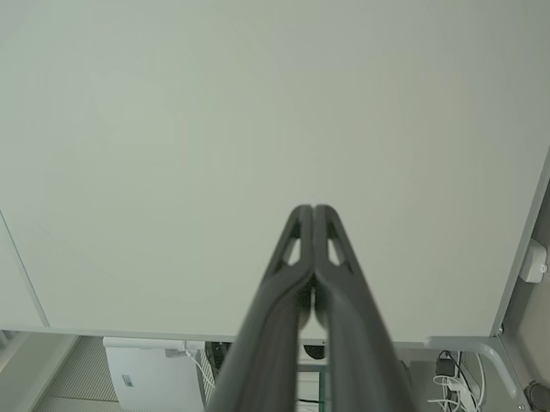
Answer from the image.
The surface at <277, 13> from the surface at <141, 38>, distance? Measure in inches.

9.4 in.

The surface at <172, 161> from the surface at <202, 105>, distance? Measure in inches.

5.4 in.

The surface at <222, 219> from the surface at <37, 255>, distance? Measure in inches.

18.5 in.

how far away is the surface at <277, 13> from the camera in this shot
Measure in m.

0.615 m.

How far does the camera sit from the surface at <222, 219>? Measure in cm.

83.1 cm.

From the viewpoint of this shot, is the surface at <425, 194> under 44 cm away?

No.

